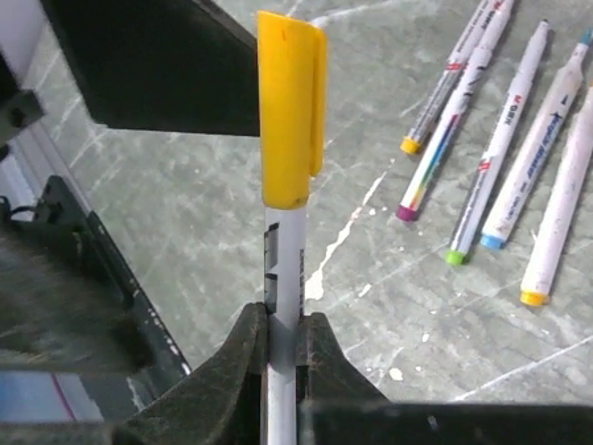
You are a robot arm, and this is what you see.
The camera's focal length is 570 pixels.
- depth from camera for pixel (460,13)
(1) 53.3 centimetres
(2) 32.2 centimetres
- 2
- Tell me by how much pixel (470,62) is farther from the camera than the pen at (283,292).
(1) 10.5 centimetres
(2) 16.9 centimetres
- 2
- When you look at this photo, can you tell me which of the two, pixel (126,78) or pixel (353,156), is positioned farther away from the camera that took it?
(1) pixel (353,156)
(2) pixel (126,78)
- 1
- So which is further, pixel (423,297) or pixel (167,169)?
(1) pixel (423,297)
(2) pixel (167,169)
- 2
- If I drew a straight line from pixel (126,78) to the pen at (283,292), how long would it be?
(1) 5.6 centimetres
(2) 8.0 centimetres
- 2
- Could you work out the distance between pixel (167,169) and pixel (474,215)?
(1) 52.0 centimetres
(2) 94.2 centimetres
(3) 28.6 centimetres
- 3
